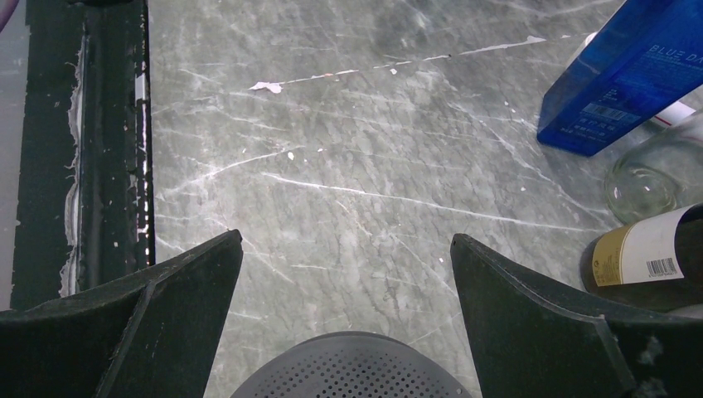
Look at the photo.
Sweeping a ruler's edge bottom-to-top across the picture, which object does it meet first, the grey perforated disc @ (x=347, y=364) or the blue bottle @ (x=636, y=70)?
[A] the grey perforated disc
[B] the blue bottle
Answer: [A] the grey perforated disc
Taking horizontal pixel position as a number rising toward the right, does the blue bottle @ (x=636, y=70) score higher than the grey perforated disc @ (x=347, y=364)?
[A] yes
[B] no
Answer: [A] yes
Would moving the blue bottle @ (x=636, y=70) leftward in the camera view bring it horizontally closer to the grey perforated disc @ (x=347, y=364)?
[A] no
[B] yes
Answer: [B] yes
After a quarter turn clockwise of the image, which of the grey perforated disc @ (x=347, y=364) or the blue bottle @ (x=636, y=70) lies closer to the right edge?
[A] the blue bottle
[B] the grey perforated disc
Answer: [A] the blue bottle
